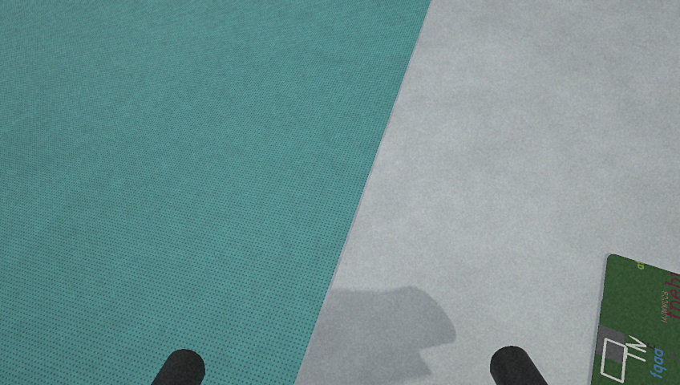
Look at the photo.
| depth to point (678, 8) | 312 millimeters |
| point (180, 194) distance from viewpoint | 1527 millimeters |
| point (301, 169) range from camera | 1551 millimeters |
